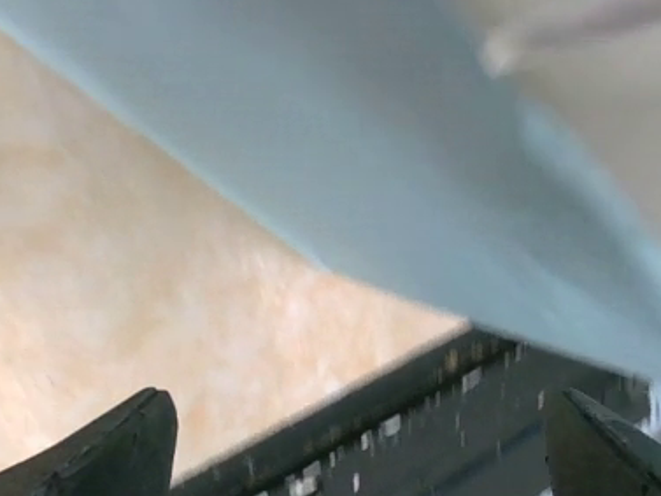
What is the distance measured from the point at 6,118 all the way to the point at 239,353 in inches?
6.11

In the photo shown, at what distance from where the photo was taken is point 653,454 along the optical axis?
0.102 meters

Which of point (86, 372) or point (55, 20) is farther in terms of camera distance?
point (86, 372)

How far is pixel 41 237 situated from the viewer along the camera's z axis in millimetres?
337

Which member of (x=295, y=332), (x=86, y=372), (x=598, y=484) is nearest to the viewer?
(x=598, y=484)

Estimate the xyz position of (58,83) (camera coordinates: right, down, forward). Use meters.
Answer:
(-0.115, -0.069, 0.332)

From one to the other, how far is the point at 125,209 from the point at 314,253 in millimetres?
96

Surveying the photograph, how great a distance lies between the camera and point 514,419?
0.496m

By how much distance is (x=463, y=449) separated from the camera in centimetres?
47.7

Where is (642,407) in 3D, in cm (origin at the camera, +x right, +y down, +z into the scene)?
(23.7, 12.1, 55.7)

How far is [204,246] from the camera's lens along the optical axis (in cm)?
37.5

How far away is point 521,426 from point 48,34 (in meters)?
0.366

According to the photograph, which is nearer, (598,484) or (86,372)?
(598,484)

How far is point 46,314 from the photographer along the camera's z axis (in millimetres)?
343

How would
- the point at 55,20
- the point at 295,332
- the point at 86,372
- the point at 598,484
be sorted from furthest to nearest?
the point at 295,332 > the point at 86,372 > the point at 55,20 > the point at 598,484

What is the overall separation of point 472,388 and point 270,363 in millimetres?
143

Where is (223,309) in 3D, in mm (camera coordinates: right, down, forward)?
(-54, 32, 384)

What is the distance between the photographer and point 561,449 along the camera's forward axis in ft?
0.435

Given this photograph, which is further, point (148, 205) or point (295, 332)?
point (295, 332)

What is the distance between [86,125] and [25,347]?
10.2 centimetres

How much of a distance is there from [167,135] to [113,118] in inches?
1.02

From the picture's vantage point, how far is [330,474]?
430 mm

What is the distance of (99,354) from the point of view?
0.356 meters
